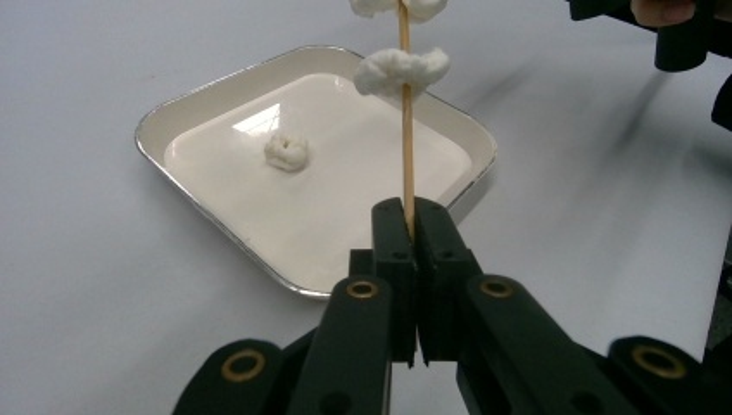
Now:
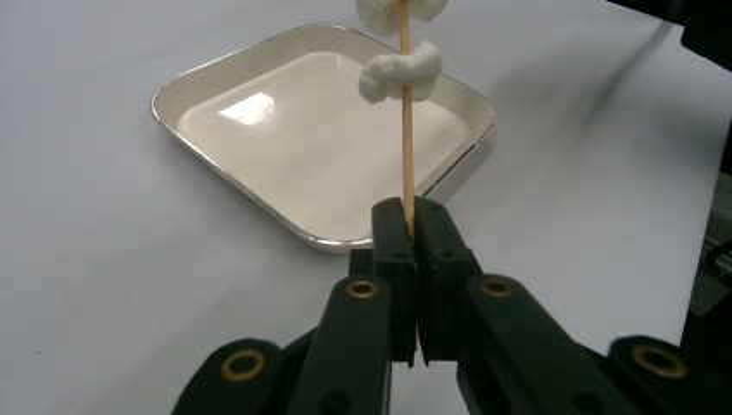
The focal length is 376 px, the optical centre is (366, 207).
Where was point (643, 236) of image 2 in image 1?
[655, 284]
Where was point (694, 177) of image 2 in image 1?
[713, 216]
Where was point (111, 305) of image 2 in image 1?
[75, 358]
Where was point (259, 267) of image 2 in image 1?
[238, 316]
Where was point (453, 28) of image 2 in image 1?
[459, 48]
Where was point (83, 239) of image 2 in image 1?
[53, 281]
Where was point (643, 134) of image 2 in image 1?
[657, 166]
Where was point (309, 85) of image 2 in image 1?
[305, 110]
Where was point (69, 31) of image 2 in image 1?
[62, 50]
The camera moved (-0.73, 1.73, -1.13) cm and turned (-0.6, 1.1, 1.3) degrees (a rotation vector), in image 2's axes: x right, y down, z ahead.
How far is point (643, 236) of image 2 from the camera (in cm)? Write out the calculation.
In image 1: (655, 284)
Lens distortion: small
Without the rotation = (655, 284) rotated by (0.6, -1.1, -1.3) degrees = (645, 272)
Disparity in y = 272 - 236 = 36 px
Pixels from centre = 272 - 207 = 65 px
Depth = (focal length * move down - pixels from centre * move ahead) / disparity = (376 * 1.73 - 65 * (-1.13)) / 36 = (650.48 - (-73.45)) / 36 = 723.93 / 36 = 20.1 cm
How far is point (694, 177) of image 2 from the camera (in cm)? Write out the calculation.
In image 1: (713, 216)
Lens distortion: small
Without the rotation = (713, 216) rotated by (0.6, -1.1, -1.3) degrees = (700, 204)
Disparity in y = 204 - 177 = 27 px
Pixels from centre = 204 - 207 = -3 px
Depth = (focal length * move down - pixels from centre * move ahead) / disparity = (376 * 1.73 - (-3) * (-1.13)) / 27 = (650.48 - 3.39) / 27 = 647.09 / 27 = 24.0 cm
